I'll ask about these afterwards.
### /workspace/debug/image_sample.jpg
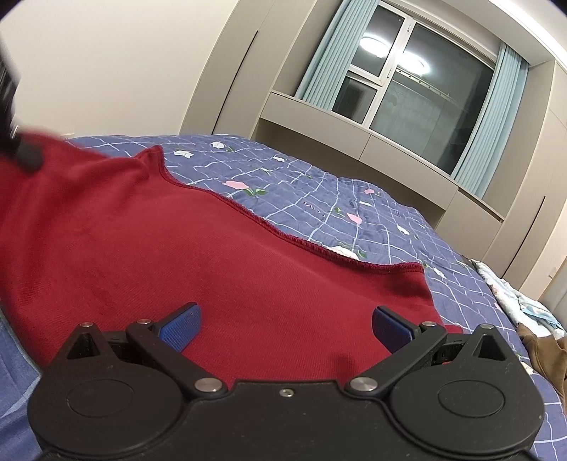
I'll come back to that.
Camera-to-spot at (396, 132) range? Roughly 2.03 m.
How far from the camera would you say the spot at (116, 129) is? Roughly 1.11 m.
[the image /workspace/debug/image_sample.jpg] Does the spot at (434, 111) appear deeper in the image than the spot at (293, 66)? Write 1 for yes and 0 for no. 1
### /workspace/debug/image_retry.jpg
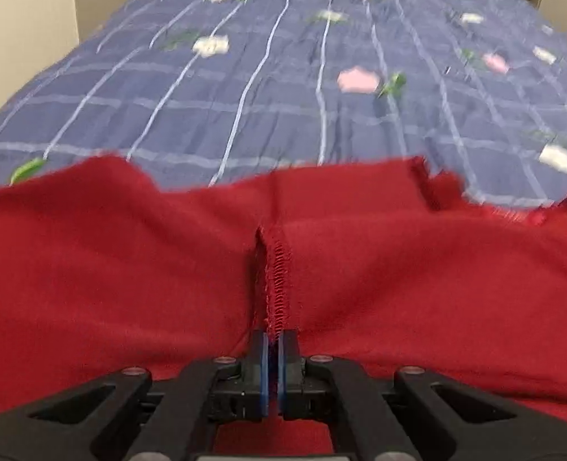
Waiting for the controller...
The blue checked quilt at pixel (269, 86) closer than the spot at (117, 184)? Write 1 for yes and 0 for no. 0
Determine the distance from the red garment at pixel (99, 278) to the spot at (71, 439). Roughly 0.13 m.
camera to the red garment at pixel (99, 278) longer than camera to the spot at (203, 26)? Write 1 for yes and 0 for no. 0
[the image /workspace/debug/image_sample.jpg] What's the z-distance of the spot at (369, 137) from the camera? Roughly 1.46 m.
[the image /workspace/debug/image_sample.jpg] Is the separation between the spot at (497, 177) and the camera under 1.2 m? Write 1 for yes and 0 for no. 0
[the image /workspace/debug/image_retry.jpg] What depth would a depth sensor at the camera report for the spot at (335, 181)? Roughly 0.25 m.
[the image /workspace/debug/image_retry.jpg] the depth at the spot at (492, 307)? Roughly 0.19 m.
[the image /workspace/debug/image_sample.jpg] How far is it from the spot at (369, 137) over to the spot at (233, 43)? Roughly 1.11 m.
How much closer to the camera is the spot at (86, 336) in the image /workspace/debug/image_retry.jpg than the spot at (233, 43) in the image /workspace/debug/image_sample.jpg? 1.24 m.
